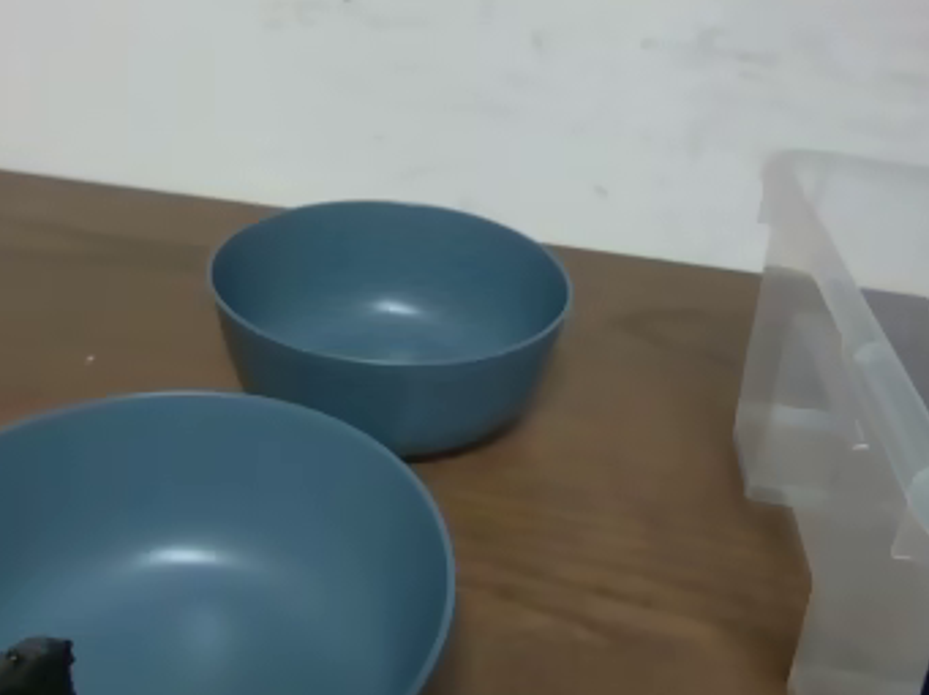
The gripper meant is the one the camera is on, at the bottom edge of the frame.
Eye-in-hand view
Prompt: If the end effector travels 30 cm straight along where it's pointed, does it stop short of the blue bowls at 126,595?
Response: no

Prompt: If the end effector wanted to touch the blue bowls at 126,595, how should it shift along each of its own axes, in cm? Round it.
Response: 12 cm left; 13 cm down; 16 cm forward

